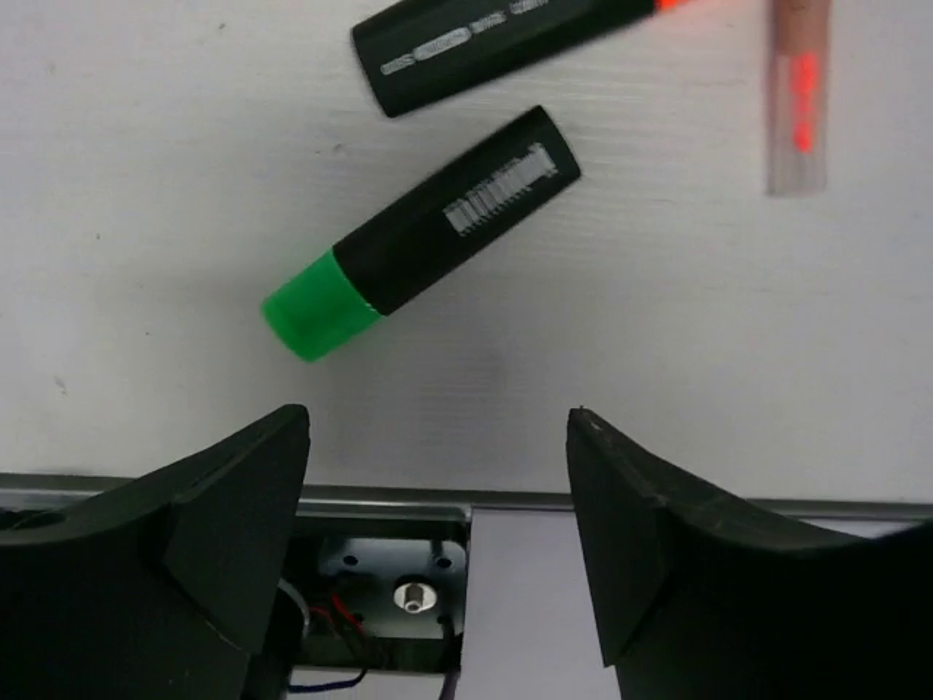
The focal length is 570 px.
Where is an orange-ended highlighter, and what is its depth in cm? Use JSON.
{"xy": [802, 124], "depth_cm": 15.4}
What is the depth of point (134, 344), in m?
0.201
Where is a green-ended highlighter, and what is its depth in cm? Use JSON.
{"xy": [522, 166], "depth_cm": 15.6}
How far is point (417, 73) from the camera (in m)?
0.145
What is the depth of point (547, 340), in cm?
19.8
